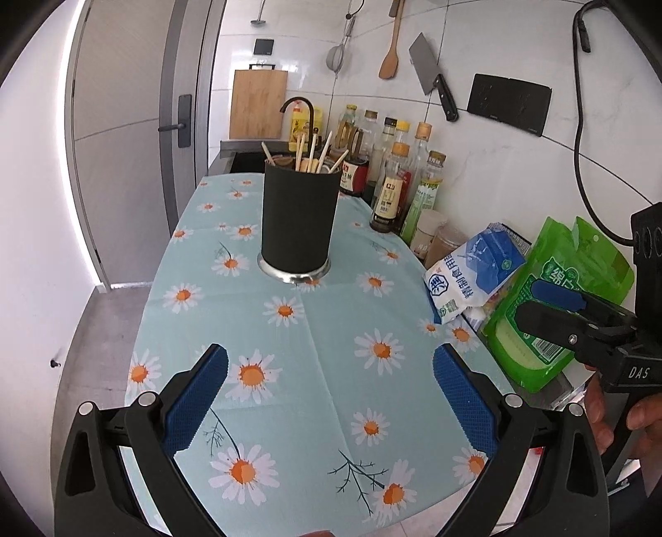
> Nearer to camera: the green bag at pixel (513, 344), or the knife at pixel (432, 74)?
The green bag
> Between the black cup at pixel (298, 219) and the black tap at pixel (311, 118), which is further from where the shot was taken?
The black tap
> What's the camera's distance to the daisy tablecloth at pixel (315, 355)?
0.28 m
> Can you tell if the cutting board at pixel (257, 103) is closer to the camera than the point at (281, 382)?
No
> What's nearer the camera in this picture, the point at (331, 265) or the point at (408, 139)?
The point at (331, 265)
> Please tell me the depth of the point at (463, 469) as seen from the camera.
0.18 m
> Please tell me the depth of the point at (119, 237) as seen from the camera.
1.14 m
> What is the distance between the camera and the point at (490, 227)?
0.37 m
